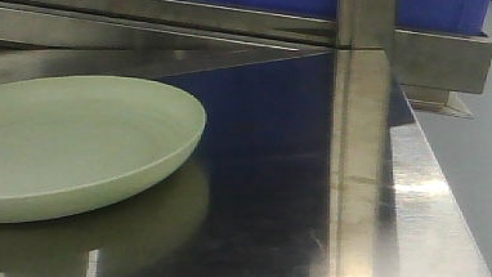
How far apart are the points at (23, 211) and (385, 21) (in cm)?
50.3
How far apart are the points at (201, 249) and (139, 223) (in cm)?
6.4
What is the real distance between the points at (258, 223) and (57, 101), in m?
0.25
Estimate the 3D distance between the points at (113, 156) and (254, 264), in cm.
16.6
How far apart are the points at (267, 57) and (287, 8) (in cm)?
6.8
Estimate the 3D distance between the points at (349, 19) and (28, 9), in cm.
39.3
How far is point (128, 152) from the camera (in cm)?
46.2
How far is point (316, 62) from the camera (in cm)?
81.7
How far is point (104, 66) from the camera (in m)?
0.77
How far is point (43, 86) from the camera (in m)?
0.54
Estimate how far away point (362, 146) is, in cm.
76.5
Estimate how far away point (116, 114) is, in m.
0.53
